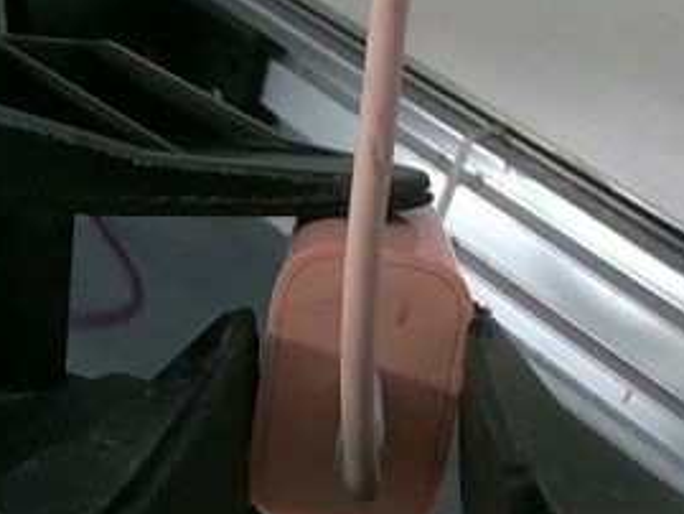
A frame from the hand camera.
* **deeper object, pixel column 443, row 431 vs pixel column 481, row 187:** Pixel column 481, row 187.
* **deeper object, pixel column 522, row 72 vs pixel column 664, row 505:** Pixel column 522, row 72.
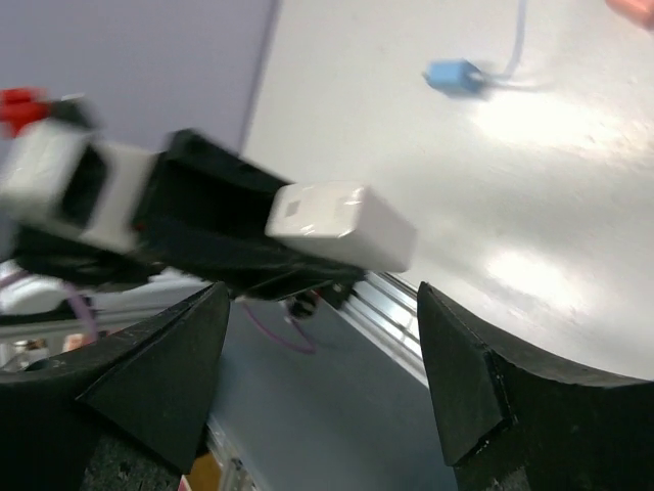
* **deeper object, pixel column 427, row 476 vs pixel column 130, row 446:** Pixel column 427, row 476.
* **deeper object, pixel column 79, row 447 vs pixel column 248, row 206:** Pixel column 248, row 206.
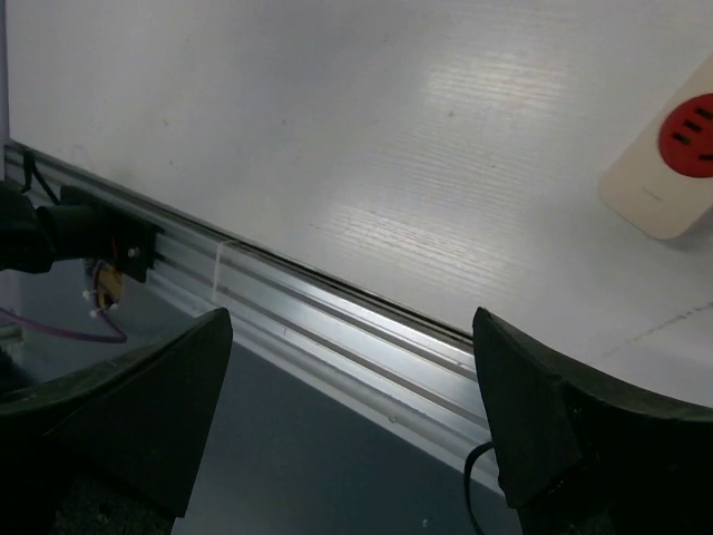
* **deeper object, pixel column 587, row 211 vs pixel column 380, row 375:** Pixel column 380, row 375.
* **deeper object, pixel column 480, row 288 vs pixel column 108, row 308:** Pixel column 108, row 308.
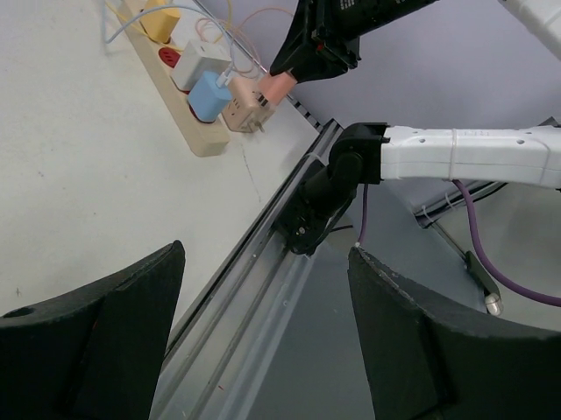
* **deeper object, pixel column 511, row 80 vs pixel column 528, row 310:** Pixel column 528, row 310.
* **deeper object, pixel column 290, row 288 vs pixel column 24, row 207:** Pixel column 290, row 288.
